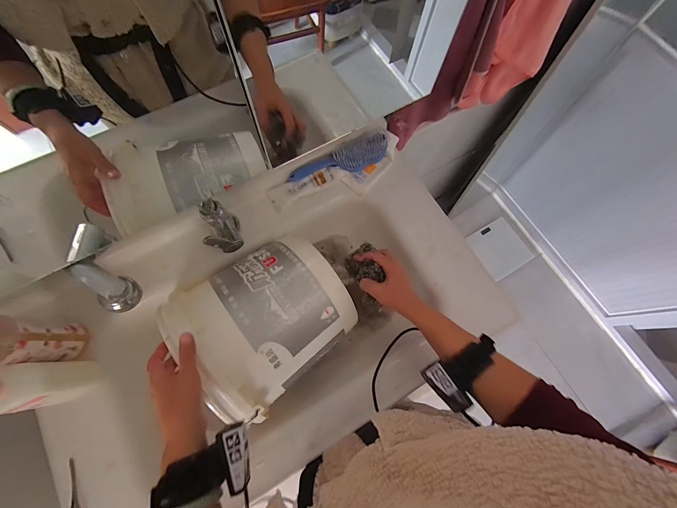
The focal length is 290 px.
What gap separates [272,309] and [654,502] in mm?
406

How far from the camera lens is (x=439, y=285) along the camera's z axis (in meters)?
0.585

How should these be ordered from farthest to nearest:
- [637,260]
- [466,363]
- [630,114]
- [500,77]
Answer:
[637,260] > [630,114] > [500,77] > [466,363]

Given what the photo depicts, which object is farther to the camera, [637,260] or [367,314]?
[637,260]

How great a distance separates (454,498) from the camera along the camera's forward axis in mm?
234

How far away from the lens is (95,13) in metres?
0.457

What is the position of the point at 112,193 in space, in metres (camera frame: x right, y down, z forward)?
(-0.363, -0.097, 0.472)

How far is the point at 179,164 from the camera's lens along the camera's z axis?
515 mm

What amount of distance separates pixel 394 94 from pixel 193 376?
6.802ft

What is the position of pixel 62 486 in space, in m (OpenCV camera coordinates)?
(-0.423, 0.356, 0.449)

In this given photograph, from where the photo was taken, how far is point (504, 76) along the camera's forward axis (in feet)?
2.093

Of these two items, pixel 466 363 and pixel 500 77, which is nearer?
pixel 466 363

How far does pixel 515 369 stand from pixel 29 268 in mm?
845

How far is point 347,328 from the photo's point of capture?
538 millimetres

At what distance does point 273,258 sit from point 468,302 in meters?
0.380

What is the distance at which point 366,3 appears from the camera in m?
2.214

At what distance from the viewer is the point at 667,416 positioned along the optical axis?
4.392ft

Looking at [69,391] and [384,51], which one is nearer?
[69,391]

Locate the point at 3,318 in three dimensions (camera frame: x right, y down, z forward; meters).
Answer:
(-0.445, 0.086, 0.390)

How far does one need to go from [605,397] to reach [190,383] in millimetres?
1855

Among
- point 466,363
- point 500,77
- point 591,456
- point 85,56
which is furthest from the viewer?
point 500,77

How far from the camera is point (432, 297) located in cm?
58.7

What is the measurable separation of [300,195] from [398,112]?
0.281 meters
